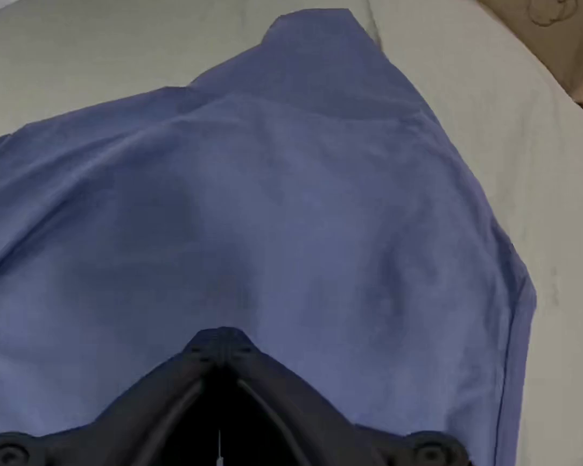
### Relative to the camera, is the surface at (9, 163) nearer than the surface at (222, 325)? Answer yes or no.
No

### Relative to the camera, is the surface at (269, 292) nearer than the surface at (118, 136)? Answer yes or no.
Yes

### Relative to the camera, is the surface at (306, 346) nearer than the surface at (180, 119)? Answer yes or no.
Yes

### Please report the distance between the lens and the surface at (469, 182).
21.7 cm

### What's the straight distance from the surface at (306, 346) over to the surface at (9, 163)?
29.0 cm

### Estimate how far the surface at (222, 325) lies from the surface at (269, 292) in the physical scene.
3.1 cm

